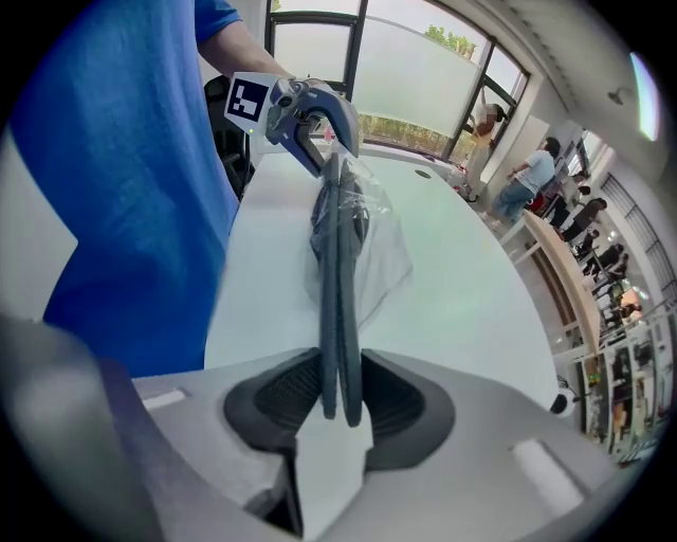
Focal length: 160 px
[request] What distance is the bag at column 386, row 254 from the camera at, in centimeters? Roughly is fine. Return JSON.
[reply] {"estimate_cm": 25}
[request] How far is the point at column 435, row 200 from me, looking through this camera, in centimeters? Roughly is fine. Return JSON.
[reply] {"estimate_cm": 37}
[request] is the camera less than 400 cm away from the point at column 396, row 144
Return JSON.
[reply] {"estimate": true}
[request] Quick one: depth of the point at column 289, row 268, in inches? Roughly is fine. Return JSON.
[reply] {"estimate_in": 8}
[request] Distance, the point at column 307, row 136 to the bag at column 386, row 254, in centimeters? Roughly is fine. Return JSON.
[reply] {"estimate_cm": 22}
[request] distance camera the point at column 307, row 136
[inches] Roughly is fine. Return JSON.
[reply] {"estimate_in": 8}
